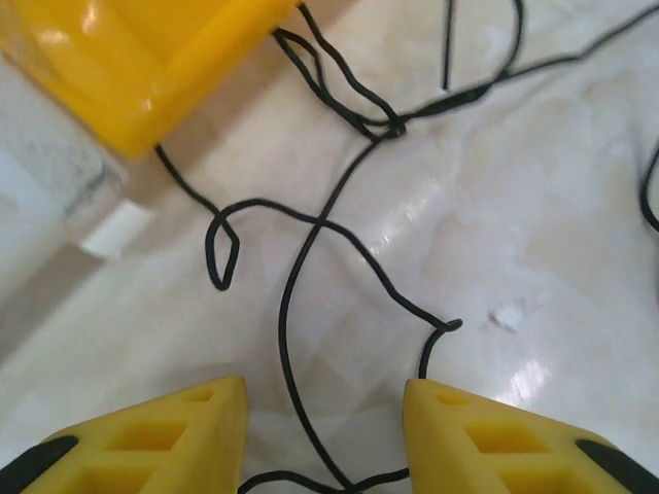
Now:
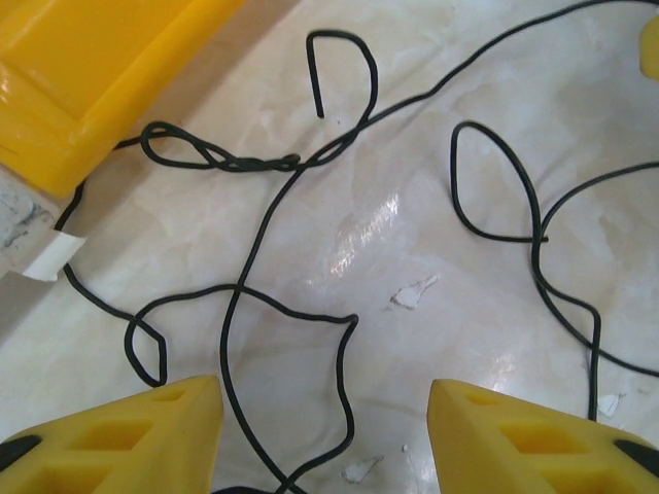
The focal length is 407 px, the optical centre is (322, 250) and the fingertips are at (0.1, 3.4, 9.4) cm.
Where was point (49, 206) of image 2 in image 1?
[120, 169]
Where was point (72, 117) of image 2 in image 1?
[160, 60]
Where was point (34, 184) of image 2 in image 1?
[106, 141]
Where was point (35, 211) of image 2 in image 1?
[104, 173]
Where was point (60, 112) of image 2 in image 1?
[146, 53]
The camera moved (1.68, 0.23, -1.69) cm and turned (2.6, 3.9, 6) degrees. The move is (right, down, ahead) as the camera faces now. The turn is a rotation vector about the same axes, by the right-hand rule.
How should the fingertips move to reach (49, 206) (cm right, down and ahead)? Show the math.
Same point in image 1: (120, 169)
Lens distortion: small
Without the rotation = (120, 169) rotated by (-2.6, -3.9, -6) degrees = (79, 209)
Parallax in x = 79 - 49 = 30 px
Pixels from centre = 79 - 322 = -243 px
Depth = (focal length × move right - pixels from centre × move ahead) / parallax = (407 × 1.68 - (-243) × (-1.69)) / 30 = (683.76 - 410.67) / 30 = 273.09 / 30 = 9.1 cm
Right of the camera = (x - centre x) × depth / focal length = (49 - 322) × 9.1 / 407 = -6.1 cm
Down from the camera = (y - centre y) × depth / focal length = (206 - 250) × 9.1 / 407 = -1.0 cm
Offset = (right, down, depth) - fingertips = (-6.1, -1.0, 9.1) - (0.1, 3.4, 9.4) = (-6.2, -4.4, -0.3) cm
Between the fingers? no
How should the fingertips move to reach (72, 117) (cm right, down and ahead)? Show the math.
Same point in image 1: (160, 60)
Lens distortion: small
Without the rotation = (160, 60) rotated by (-2.6, -3.9, -6) degrees = (112, 96)
Parallax in x = 112 - 72 = 40 px
Pixels from centre = 112 - 322 = -210 px
Depth = (focal length × move right - pixels from centre × move ahead) / parallax = (407 × 1.68 - (-210) × (-1.69)) / 40 = (683.76 - 354.9) / 40 = 328.86 / 40 = 8.2 cm
Right of the camera = (x - centre x) × depth / focal length = (72 - 322) × 8.2 / 407 = -5.0 cm
Down from the camera = (y - centre y) × depth / focal length = (117 - 250) × 8.2 / 407 = -2.7 cm
Offset = (right, down, depth) - fingertips = (-5.0, -2.7, 8.2) - (0.1, 3.4, 9.4) = (-5.1, -6.1, -1.2) cm
Between the fingers? no
